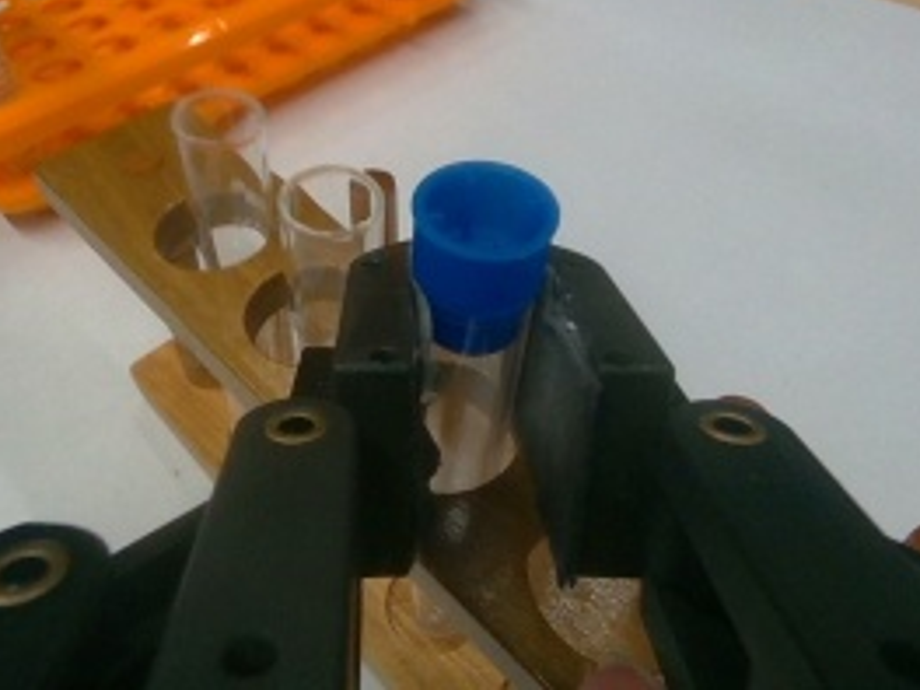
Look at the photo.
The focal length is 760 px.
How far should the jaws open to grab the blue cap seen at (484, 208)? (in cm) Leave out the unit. 1.3
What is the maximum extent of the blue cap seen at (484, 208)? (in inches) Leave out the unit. 0.8
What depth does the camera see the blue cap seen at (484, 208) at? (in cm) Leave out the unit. 7.6
